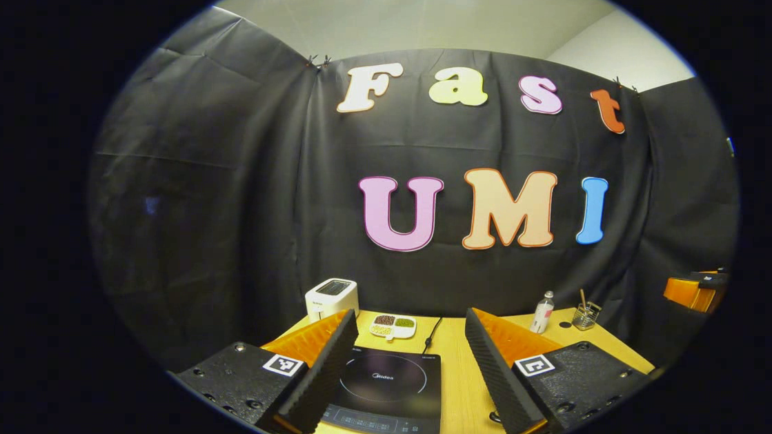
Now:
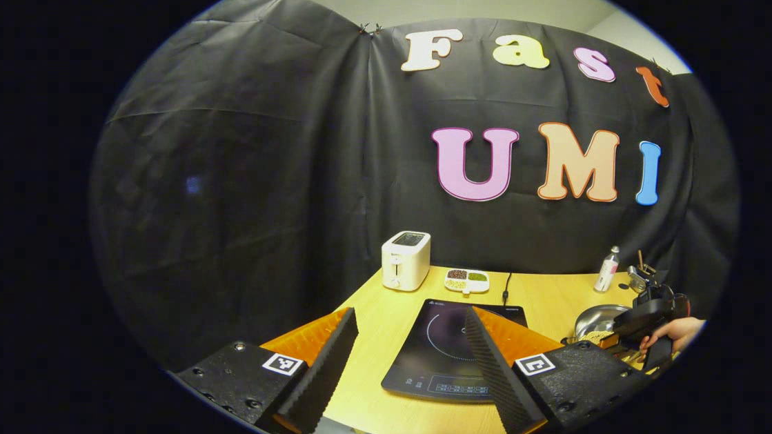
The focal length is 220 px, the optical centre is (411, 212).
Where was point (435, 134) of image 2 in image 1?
[362, 183]
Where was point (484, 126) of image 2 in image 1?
[410, 175]
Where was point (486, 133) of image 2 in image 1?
[411, 182]
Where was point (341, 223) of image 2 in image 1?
[273, 267]
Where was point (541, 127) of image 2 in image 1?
[468, 175]
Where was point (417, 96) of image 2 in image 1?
[348, 140]
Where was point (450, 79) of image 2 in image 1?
[381, 122]
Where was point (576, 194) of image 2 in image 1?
[505, 242]
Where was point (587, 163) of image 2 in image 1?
[518, 209]
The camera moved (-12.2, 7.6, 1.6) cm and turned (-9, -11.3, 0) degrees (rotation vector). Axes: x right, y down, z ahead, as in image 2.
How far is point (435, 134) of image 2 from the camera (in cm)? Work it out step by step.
In image 1: (362, 183)
Lens distortion: too large to triangulate
Depth ≈ 79.9 cm
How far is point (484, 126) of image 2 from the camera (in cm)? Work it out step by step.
In image 1: (410, 175)
Lens distortion: too large to triangulate
Depth ≈ 72.4 cm
